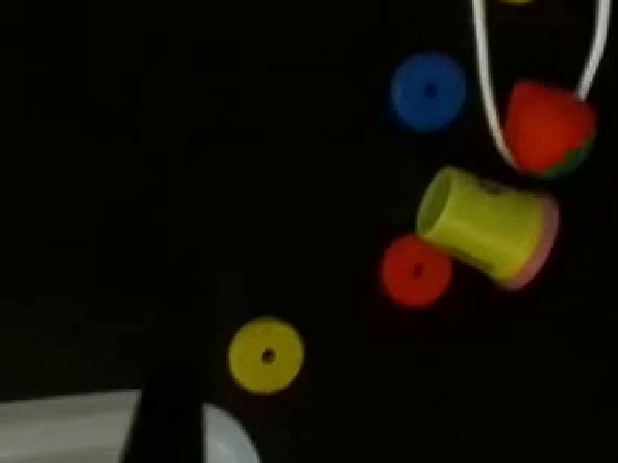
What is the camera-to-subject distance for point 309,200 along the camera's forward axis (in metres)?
0.52

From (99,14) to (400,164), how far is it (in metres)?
0.15

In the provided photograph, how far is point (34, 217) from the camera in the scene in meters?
0.49

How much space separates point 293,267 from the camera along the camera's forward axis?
1.710 feet

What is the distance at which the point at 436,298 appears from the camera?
541 millimetres

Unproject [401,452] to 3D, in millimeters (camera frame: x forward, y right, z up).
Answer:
(557, 45, -109)

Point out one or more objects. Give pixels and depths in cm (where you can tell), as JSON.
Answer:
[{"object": "red disc", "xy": [417, 271], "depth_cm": 52.5}, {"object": "blue disc", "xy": [417, 96]}, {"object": "yellow tub", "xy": [487, 223], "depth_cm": 50.7}]

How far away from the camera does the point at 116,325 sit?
511mm

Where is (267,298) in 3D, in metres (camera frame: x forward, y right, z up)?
(0.522, -0.019, -0.031)

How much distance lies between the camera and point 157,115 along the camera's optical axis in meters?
0.49

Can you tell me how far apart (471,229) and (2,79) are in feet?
0.70

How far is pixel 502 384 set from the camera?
56.2 centimetres

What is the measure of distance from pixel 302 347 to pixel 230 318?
3.8 centimetres

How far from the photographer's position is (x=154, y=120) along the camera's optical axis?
491mm

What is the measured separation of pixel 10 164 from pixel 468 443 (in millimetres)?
260
